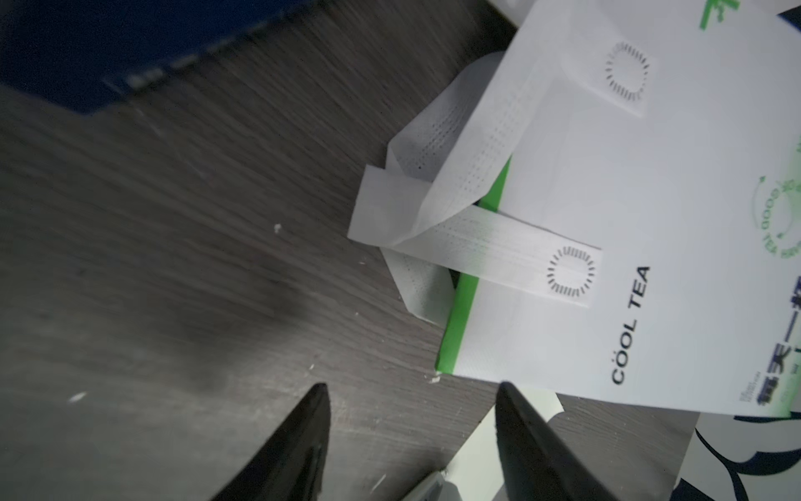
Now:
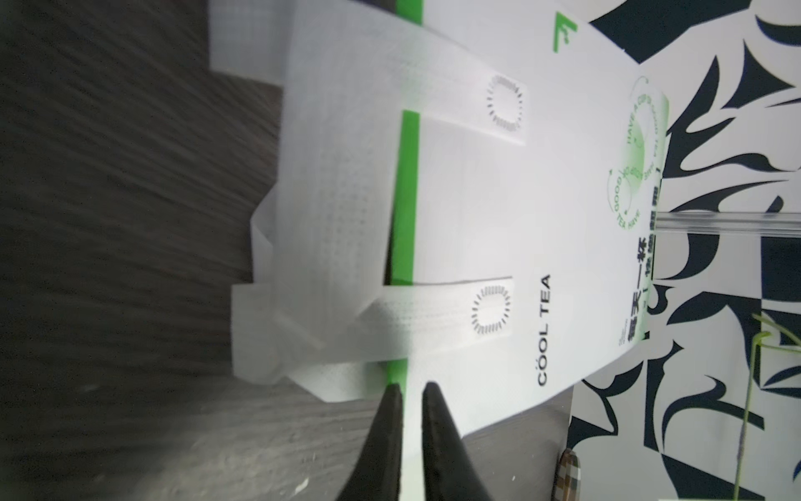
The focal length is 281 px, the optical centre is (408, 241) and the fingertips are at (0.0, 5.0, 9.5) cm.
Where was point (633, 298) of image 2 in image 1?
[776, 351]
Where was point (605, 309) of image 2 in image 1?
[727, 344]
